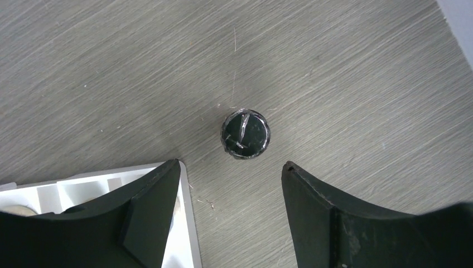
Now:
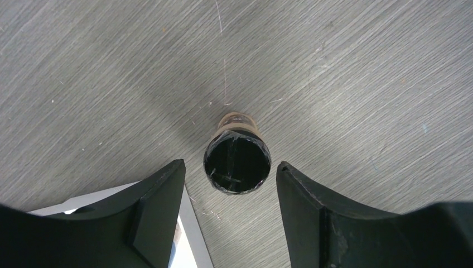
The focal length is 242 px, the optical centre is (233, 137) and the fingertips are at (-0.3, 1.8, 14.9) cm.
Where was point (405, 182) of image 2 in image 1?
[368, 189]
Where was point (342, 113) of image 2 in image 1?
[322, 125]
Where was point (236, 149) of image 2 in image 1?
[247, 122]
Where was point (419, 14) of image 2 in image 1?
[379, 60]
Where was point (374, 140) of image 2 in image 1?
[345, 150]
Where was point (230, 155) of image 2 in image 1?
[242, 126]
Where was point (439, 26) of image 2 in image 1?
[393, 70]
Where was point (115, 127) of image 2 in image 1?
[134, 114]
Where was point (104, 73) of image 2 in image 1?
[135, 69]
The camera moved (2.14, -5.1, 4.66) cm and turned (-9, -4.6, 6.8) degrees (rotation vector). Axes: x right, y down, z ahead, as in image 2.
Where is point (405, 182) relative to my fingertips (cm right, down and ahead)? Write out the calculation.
Match in image 1: (368, 189)
Lens distortion: small
With the camera's turn undone = (368, 189) rotated by (9, 4.6, -6.8) degrees = (395, 134)
Parallax in y = 134 - 182 = -48 px
Pixels from centre = 134 - 137 = -3 px
Depth = (focal length · move down - pixels from centre · move ahead) / parallax = (242 · (-5.1) - (-3) · 4.66) / (-48) = (-1234.2 - (-13.98)) / (-48) = -1220.22 / (-48) = 25.4 cm
Right of the camera ≈ 18.3 cm
Down from the camera ≈ 4.8 cm
From the fingertips = (right, down, depth) - fingertips = (18.3, 4.8, 25.4) - (-0.3, 1.8, 14.9) = (18.6, 3.0, 10.5) cm
Would the fingertips close on that exact spot? no
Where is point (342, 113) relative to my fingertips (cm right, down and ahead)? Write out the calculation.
Match in image 1: (322, 125)
Lens distortion: small
With the camera's turn undone = (322, 125) rotated by (9, 4.6, -6.8) degrees = (343, 73)
Parallax in y = 73 - 113 = -40 px
Pixels from centre = 73 - 137 = -64 px
Depth = (focal length · move down - pixels from centre · move ahead) / parallax = (242 · (-5.1) - (-64) · 4.66) / (-40) = (-1234.2 - (-298.24)) / (-40) = -935.96 / (-40) = 23.4 cm
Right of the camera = (x - centre x) · depth / focal length = (342 - 233) · 23.4 / 242 = 10.5 cm
Down from the camera = (y - centre y) · depth / focal length = (113 - 137) · 23.4 / 242 = -2.3 cm
From the fingertips = (right, down, depth) - fingertips = (10.5, -2.3, 23.4) - (-0.3, 1.8, 14.9) = (10.8, -4.1, 8.5) cm
Would the fingertips close on that exact spot? no
